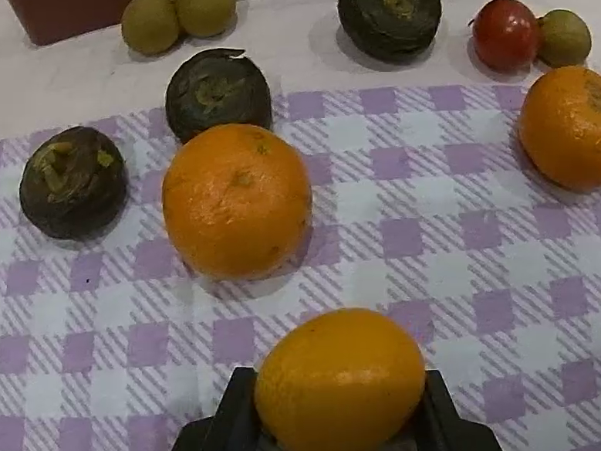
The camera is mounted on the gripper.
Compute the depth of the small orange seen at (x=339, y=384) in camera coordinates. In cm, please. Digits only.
9.8
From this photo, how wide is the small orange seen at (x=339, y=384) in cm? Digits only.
3.8
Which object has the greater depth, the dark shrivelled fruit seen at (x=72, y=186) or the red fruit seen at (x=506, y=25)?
red fruit
